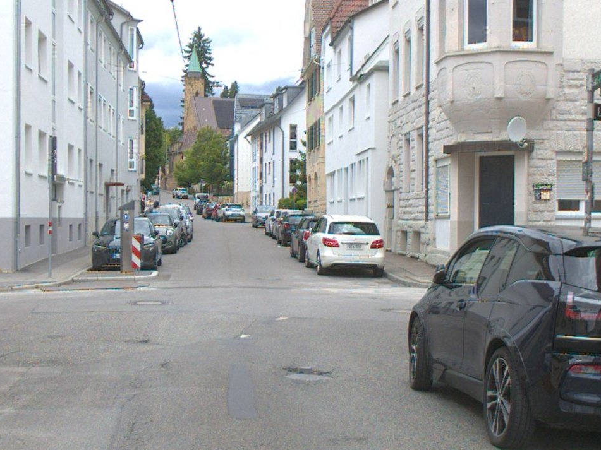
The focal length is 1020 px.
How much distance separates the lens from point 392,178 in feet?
121

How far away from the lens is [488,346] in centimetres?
810

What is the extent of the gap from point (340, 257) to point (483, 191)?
13.1ft

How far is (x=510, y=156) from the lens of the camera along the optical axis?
2619 cm

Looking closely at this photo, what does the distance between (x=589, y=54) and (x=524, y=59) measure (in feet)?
6.44

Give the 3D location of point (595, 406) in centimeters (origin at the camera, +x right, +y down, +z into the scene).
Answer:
(196, 115, 691)

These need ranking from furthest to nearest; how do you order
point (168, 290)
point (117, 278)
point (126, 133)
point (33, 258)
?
point (126, 133)
point (33, 258)
point (117, 278)
point (168, 290)

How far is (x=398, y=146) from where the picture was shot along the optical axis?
35753 millimetres

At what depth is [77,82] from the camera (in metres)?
37.2

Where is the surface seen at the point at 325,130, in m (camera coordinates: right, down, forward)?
(1.51, -5.50, 62.91)

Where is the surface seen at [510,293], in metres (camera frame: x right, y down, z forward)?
(1.57, 0.49, 7.74)

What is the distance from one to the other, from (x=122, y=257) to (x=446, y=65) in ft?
31.4

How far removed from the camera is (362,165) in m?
44.6

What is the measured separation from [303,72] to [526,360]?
2615 inches

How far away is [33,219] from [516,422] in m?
22.9

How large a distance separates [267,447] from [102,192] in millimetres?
40769

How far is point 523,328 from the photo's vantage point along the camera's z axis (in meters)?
7.37

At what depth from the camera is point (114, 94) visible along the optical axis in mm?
50521

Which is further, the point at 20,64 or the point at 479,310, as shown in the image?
the point at 20,64

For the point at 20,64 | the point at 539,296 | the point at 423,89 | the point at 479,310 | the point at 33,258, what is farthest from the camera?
the point at 423,89

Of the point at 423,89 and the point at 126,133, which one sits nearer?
the point at 423,89

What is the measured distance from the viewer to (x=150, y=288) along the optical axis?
21790 mm
